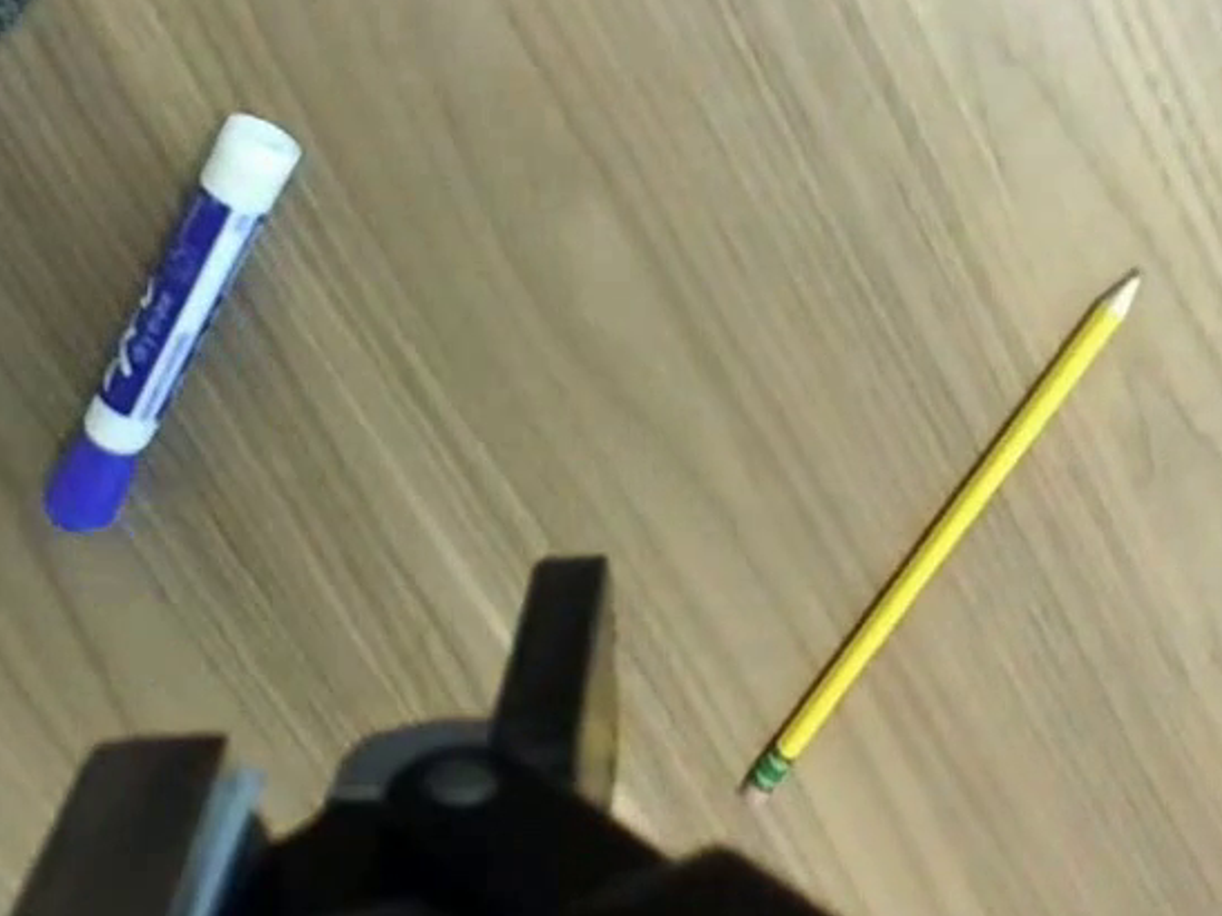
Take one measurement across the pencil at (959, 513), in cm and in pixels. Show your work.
True size ≈ 18.8 cm
Opposite edges: (747, 799), (1136, 275)
Size in the image = sqrt((1136 - 747)^2 + (799 - 275)^2) = 653 px
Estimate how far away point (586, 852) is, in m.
0.104
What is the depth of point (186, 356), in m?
0.410
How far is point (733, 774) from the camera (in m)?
0.482
